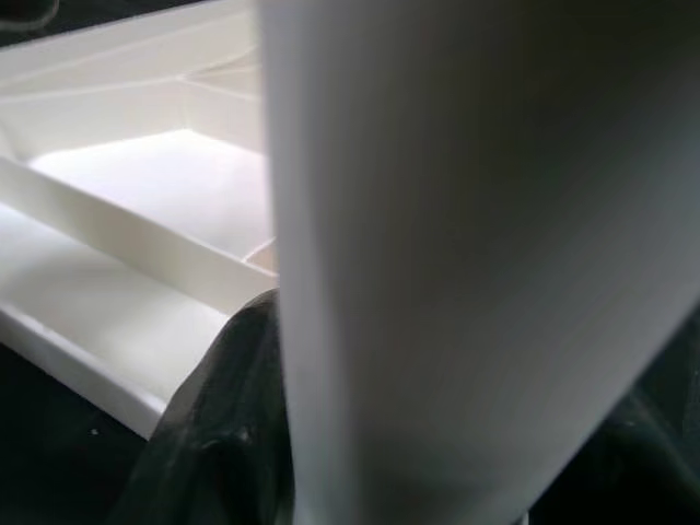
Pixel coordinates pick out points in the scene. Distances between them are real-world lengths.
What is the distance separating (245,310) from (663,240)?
0.06 meters

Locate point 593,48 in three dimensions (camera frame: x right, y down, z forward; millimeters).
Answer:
(22, -19, 39)

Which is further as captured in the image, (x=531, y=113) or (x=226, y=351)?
(x=226, y=351)

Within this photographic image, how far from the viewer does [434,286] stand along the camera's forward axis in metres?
0.05

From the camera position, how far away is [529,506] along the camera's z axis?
0.06 metres

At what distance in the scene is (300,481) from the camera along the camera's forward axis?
0.212 feet

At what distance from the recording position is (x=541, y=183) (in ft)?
0.14

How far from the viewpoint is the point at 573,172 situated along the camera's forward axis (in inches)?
1.71

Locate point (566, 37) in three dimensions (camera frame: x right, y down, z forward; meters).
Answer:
(0.019, -0.020, 0.039)

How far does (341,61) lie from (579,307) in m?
0.04

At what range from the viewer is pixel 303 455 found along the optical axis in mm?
62

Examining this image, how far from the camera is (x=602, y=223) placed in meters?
0.05

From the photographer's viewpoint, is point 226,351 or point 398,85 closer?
point 398,85

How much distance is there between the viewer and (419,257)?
50 mm

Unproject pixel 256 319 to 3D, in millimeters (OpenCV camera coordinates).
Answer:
(-15, 10, 69)

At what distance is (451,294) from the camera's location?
1.98 inches

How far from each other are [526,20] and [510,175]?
14mm

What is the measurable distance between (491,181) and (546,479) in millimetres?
44
